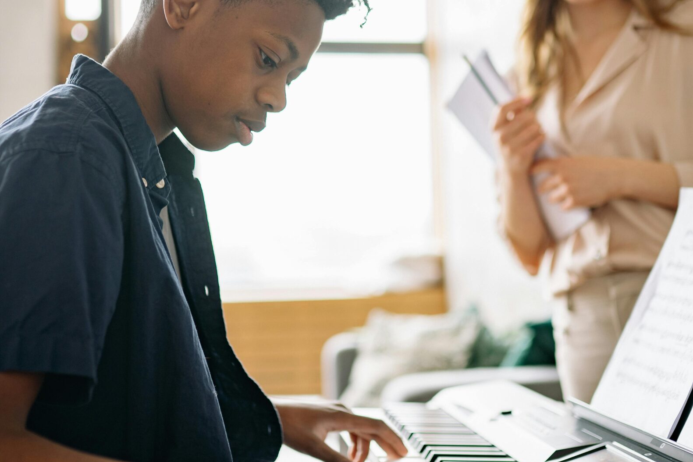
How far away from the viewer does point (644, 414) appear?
100cm

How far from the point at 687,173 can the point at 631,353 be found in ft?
1.67

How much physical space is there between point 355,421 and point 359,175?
433 cm

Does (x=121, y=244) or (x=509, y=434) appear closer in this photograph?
(x=121, y=244)

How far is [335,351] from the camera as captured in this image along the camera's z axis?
405 centimetres

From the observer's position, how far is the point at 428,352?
3.61m

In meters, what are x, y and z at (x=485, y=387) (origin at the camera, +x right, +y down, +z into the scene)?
(0.26, 0.29, 1.57)

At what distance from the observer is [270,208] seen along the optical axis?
5479mm

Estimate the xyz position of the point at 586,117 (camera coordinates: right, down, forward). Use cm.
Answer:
(47, -22, 166)

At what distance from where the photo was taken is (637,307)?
3.78 feet

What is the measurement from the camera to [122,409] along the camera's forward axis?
0.84 meters

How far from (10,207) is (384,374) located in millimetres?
2891

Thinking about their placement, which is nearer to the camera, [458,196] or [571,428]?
[571,428]

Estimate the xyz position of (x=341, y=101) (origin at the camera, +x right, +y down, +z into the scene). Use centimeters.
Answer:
(-3, -84, 554)

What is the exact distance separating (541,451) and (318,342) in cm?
406

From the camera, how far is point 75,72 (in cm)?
98

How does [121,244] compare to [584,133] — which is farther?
[584,133]

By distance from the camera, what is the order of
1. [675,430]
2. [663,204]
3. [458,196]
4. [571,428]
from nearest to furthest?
1. [675,430]
2. [571,428]
3. [663,204]
4. [458,196]

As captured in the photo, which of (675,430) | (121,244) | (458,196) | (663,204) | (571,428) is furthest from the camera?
(458,196)

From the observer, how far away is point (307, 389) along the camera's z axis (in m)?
5.11

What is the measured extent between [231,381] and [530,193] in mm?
809

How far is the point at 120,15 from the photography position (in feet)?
17.6

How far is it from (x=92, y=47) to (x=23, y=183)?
4.78 metres
